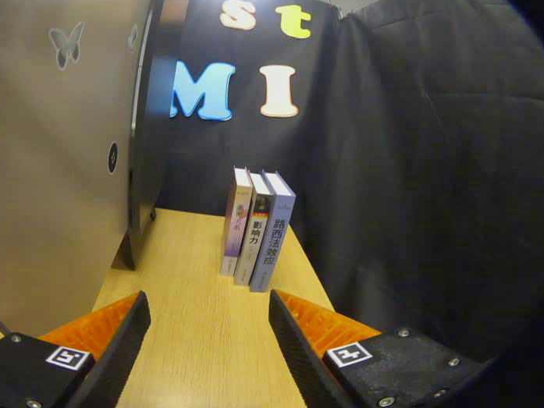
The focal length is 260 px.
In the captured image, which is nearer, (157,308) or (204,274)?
(157,308)

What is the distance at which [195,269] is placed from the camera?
0.538 meters

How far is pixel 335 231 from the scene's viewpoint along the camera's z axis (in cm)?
100.7

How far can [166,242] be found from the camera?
23.63 inches

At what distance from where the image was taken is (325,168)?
3.483ft

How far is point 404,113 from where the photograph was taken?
2.594ft

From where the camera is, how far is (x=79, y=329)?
0.076m

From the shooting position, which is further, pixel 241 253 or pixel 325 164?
pixel 325 164

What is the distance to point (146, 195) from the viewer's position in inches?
17.78

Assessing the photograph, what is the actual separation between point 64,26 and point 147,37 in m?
0.252

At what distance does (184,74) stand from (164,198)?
1.932ft

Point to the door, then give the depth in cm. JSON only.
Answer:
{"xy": [19, 154], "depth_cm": 8.0}

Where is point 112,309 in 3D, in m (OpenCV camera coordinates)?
(-0.081, 0.069, 0.103)

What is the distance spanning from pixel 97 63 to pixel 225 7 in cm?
118.8

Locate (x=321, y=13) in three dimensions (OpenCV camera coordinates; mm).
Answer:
(402, -1222, 1035)

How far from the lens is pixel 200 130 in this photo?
2.997 feet

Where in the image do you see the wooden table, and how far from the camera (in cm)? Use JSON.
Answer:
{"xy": [206, 303], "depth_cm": 45.5}

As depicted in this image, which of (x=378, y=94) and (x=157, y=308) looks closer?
(x=157, y=308)

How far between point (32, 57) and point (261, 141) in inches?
38.64
